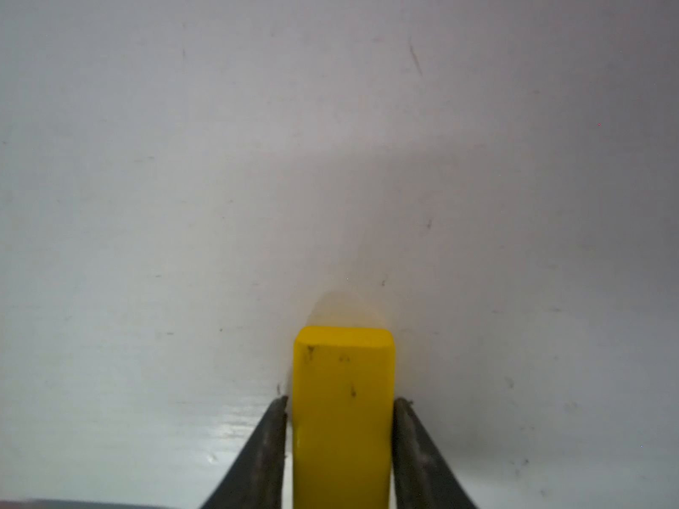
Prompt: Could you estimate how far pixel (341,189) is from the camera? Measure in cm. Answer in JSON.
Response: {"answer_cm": 8.8}

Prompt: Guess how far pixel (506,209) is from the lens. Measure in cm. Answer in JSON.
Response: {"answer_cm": 8.6}

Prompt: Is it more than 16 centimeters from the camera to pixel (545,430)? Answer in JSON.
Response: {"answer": false}

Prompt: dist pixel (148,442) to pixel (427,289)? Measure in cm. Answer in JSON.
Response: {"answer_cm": 10.8}

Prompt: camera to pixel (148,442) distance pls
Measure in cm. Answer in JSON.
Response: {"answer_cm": 9.9}

